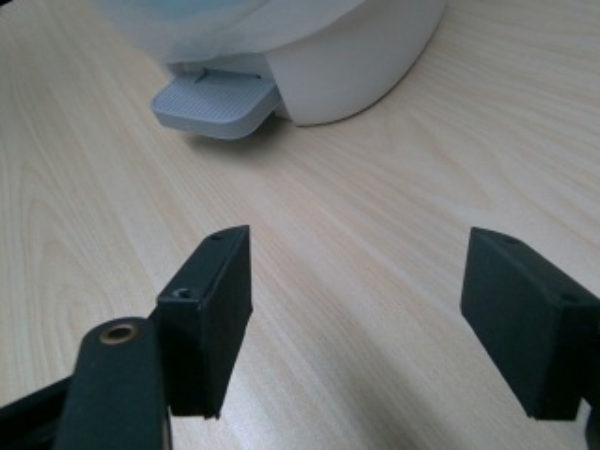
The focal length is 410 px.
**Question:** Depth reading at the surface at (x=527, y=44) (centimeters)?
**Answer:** ~21.9 centimeters

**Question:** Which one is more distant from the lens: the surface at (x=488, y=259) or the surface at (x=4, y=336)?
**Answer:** the surface at (x=4, y=336)

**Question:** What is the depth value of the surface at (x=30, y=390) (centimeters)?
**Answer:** ~16.6 centimeters

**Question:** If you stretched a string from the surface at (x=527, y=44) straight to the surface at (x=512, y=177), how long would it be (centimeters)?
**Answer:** ~10.0 centimeters

